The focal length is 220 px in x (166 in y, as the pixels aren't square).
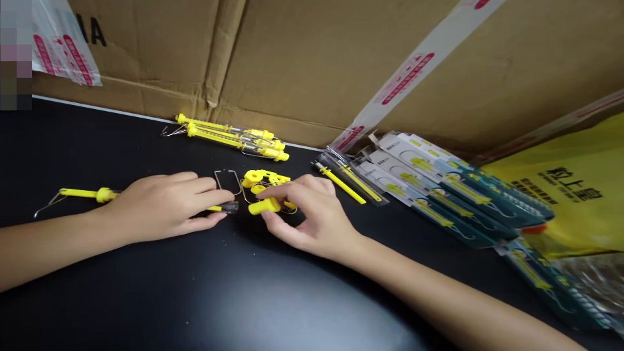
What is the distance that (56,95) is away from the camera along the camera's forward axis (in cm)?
22.1

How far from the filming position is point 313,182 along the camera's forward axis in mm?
250

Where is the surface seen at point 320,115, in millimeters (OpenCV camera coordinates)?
(8, -128, 400)

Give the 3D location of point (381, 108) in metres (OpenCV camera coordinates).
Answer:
(0.097, -0.136, 0.419)

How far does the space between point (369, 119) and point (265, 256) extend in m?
0.338

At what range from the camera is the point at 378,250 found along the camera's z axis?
0.864 feet

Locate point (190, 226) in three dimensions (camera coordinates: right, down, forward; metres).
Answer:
(-0.117, 0.067, 0.189)

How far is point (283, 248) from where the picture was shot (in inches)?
9.83

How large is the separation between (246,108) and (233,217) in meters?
0.239

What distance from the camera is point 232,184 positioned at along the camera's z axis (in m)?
0.281

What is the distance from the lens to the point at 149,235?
15.5 centimetres

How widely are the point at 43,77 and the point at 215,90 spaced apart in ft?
0.807

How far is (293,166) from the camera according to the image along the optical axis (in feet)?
1.258

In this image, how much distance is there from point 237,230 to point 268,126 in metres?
0.252

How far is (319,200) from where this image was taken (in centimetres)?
21.9

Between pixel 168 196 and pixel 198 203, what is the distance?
28 mm

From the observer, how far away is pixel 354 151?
49.5cm
